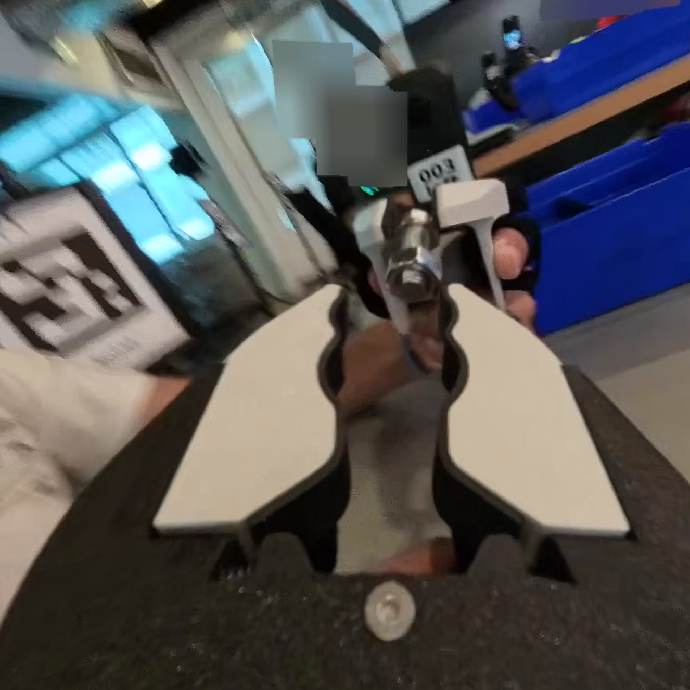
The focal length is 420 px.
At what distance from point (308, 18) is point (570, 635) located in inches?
221.60

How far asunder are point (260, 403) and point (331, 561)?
0.761 feet

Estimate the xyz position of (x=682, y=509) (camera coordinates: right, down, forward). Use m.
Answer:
(0.052, 0.025, 0.060)

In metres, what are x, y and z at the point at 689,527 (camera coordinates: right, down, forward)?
(0.051, 0.027, 0.058)

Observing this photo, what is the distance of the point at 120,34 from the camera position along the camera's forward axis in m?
4.10

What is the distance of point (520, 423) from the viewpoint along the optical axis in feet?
0.25

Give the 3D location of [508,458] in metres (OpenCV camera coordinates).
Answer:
(0.029, 0.019, 0.070)

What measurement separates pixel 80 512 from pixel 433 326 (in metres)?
0.22

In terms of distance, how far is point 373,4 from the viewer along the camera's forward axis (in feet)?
13.79

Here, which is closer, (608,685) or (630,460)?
(608,685)

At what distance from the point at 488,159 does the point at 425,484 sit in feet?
1.92

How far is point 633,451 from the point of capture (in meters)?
0.07

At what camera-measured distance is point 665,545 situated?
0.06 metres

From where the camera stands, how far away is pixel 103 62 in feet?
12.49

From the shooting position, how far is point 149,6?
403.9 cm

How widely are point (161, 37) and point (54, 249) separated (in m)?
4.91

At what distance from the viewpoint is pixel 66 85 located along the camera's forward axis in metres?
3.32

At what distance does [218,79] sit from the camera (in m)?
4.78

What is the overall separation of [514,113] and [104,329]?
1.36 meters
